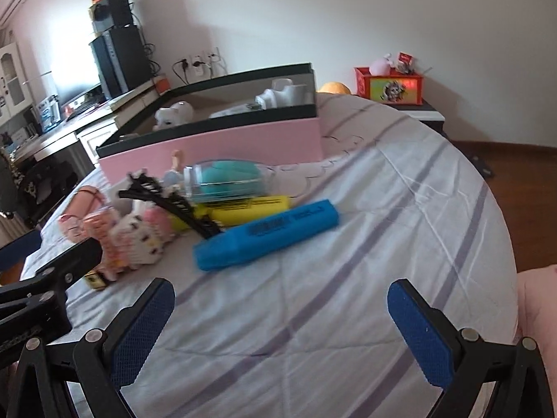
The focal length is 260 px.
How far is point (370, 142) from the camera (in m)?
0.256
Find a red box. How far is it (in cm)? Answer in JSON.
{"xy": [400, 88], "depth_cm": 106.7}
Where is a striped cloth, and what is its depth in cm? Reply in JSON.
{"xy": [280, 358], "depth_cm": 11.4}
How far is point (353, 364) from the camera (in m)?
0.104
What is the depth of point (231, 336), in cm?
12.8
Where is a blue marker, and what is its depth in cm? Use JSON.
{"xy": [243, 244], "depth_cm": 16.3}
